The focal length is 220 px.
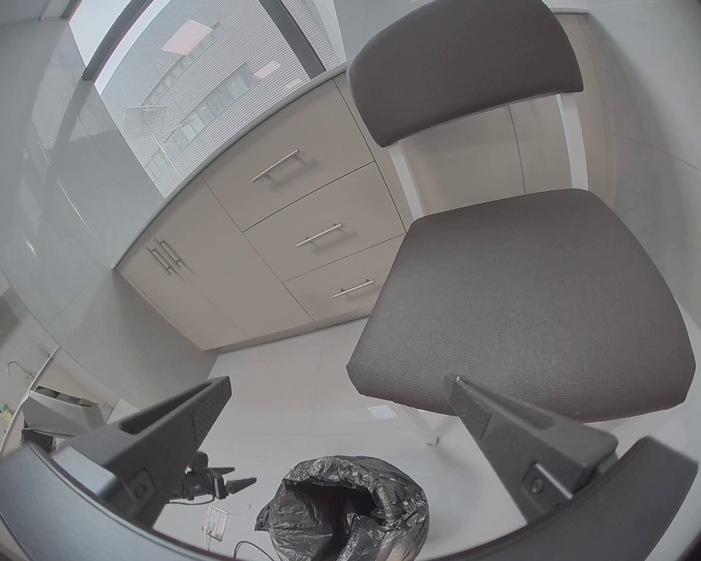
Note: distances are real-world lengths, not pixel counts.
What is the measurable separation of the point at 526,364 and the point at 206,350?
1448 millimetres

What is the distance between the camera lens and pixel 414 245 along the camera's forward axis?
0.383 meters

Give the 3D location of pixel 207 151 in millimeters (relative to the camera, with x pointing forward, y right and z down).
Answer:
(937, -756, -683)

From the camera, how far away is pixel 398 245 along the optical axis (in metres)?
0.661

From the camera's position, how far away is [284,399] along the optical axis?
79.3 centimetres

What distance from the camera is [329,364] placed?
840 mm

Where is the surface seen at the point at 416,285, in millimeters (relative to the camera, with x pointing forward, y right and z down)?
(300, 90, 7)

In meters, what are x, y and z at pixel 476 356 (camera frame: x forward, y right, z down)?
(0.187, 0.116, 0.070)

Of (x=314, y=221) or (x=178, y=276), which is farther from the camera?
(x=178, y=276)

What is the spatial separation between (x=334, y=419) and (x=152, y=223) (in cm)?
92.9

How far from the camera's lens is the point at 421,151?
48.8 cm

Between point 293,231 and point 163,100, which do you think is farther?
point 163,100

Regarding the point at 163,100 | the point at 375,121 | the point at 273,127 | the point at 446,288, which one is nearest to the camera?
the point at 446,288

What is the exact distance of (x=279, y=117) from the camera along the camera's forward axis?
0.437m

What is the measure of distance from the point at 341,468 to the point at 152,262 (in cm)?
99.0

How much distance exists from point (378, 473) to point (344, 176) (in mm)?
628

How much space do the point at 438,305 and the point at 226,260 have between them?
711 mm

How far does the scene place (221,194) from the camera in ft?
1.840

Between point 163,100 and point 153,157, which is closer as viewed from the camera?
point 163,100

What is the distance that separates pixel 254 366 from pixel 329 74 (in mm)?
1162

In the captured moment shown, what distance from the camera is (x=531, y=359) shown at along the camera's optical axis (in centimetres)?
15.7

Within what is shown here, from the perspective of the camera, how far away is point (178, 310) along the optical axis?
0.909 metres

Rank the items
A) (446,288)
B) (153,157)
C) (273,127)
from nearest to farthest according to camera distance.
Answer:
(446,288), (273,127), (153,157)
